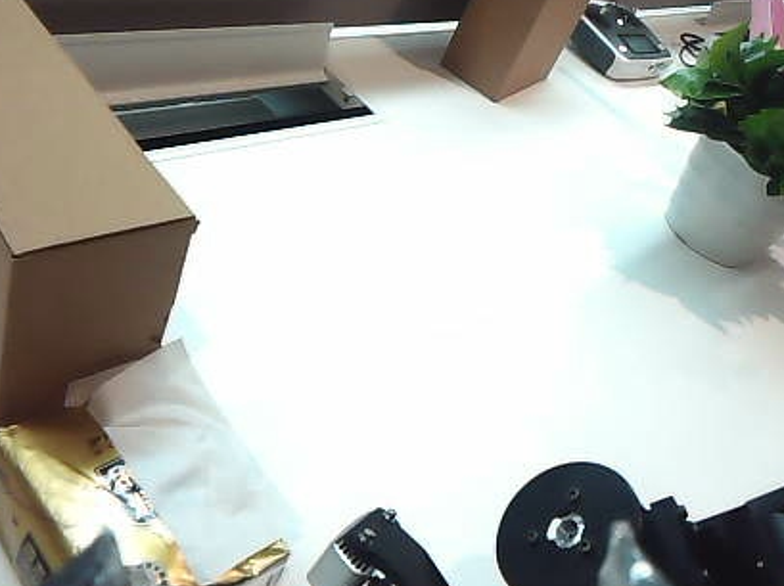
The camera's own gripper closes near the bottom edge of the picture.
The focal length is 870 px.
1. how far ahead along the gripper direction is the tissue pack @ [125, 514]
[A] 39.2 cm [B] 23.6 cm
B
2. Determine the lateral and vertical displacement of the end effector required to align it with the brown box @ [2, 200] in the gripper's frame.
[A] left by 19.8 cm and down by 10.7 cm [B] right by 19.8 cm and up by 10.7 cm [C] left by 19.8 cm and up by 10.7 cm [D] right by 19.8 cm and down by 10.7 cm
A
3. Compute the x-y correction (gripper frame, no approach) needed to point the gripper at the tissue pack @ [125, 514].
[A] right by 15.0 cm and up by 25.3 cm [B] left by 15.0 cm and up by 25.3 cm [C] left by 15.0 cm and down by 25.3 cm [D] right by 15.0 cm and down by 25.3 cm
C
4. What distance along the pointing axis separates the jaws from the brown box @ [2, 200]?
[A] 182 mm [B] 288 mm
B
